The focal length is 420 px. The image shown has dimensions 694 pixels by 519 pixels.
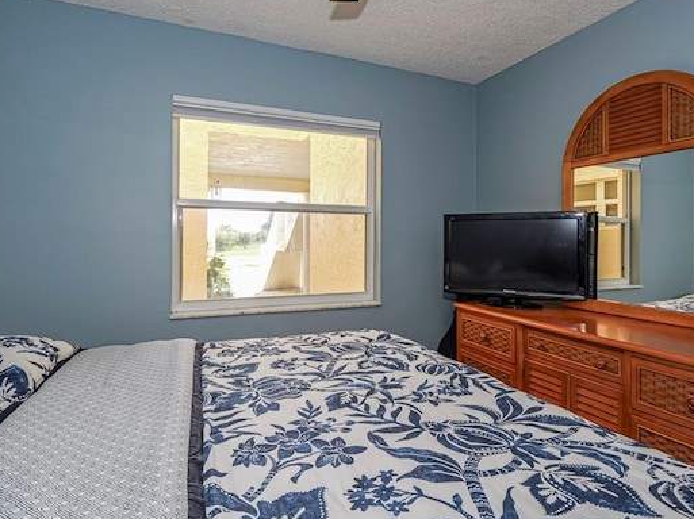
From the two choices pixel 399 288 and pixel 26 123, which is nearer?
pixel 26 123

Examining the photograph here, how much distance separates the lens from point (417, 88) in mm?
3205

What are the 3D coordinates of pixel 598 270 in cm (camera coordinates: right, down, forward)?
(151, 7, 241)

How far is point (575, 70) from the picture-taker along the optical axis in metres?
2.52

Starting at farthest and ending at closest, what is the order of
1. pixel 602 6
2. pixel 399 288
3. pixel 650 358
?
pixel 399 288
pixel 602 6
pixel 650 358

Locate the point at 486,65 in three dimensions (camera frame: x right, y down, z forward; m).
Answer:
(1.05, -1.47, 3.02)

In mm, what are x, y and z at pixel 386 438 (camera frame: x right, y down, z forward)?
(100, 439, 1043)

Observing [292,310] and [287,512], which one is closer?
[287,512]

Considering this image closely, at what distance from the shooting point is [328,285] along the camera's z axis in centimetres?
318

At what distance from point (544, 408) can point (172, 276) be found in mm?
2218

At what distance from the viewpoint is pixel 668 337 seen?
6.01 feet

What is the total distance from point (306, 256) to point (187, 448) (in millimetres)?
2164

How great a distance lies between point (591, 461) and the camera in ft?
2.94

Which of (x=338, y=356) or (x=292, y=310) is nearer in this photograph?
(x=338, y=356)

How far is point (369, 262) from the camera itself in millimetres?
3192

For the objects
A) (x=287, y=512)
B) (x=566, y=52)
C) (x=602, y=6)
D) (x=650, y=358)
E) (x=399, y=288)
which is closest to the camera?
(x=287, y=512)

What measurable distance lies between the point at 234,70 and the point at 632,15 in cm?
237

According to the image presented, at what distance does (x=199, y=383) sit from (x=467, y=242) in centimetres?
202

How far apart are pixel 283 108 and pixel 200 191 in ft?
2.56

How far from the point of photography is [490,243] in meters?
2.77

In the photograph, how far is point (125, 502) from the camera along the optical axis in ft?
2.55

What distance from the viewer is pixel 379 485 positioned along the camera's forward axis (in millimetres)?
848

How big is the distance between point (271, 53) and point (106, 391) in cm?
233
